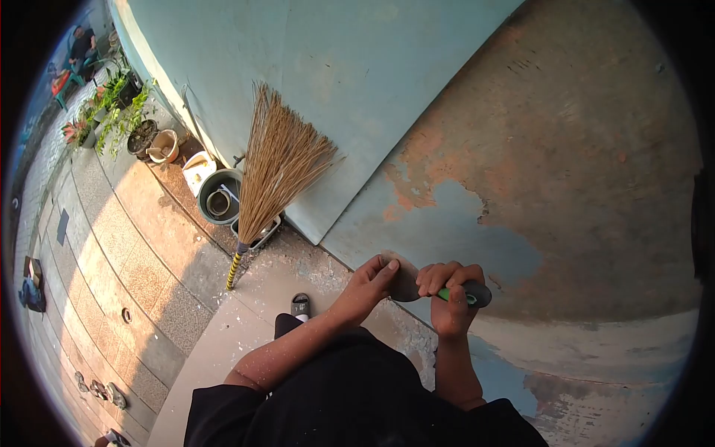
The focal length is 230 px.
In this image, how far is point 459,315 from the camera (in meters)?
0.234

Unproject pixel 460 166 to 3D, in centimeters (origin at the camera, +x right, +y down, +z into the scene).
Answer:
(15.0, -8.8, 30.8)

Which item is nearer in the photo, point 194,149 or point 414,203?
point 414,203

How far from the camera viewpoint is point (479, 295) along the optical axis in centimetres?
22.2

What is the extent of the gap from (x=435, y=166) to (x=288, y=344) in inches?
14.84

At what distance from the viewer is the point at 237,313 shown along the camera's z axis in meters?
1.204

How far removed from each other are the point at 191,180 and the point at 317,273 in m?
1.115

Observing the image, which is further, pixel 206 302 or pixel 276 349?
pixel 206 302

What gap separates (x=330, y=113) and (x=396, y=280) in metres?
0.301

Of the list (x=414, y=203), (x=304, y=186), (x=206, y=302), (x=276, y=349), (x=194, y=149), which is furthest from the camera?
(x=194, y=149)

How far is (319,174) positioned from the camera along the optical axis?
50.1 centimetres

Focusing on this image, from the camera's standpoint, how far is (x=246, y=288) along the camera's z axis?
1260 millimetres

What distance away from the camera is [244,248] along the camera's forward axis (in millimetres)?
877

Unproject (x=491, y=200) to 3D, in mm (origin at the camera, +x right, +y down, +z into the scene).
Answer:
(207, -41, 315)

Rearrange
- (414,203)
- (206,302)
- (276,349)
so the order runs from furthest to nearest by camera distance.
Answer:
(206,302) → (414,203) → (276,349)

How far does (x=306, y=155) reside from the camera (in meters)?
0.465

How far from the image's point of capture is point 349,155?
0.421 metres

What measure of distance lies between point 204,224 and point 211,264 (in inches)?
10.46

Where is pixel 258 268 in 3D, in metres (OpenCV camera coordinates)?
(-0.623, 0.262, 1.304)

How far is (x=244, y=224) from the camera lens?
71.8cm

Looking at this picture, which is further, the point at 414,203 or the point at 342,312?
the point at 414,203

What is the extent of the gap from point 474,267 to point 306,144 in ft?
1.269

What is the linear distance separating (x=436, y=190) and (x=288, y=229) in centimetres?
118.8
